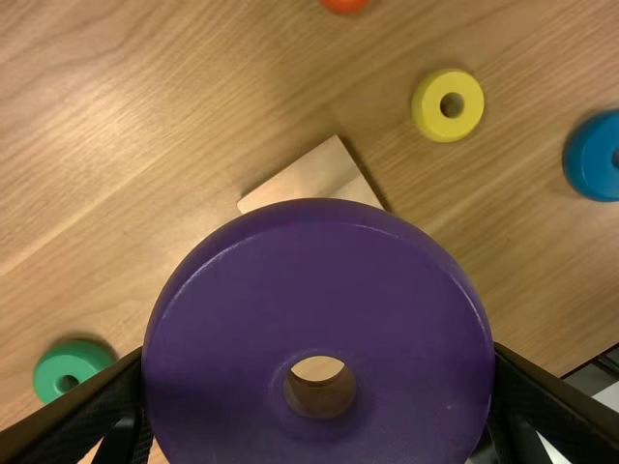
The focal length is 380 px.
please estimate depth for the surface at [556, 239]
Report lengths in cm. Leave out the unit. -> 30.2
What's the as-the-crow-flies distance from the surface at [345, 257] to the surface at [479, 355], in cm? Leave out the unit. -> 3.4
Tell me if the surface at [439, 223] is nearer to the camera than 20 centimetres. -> no
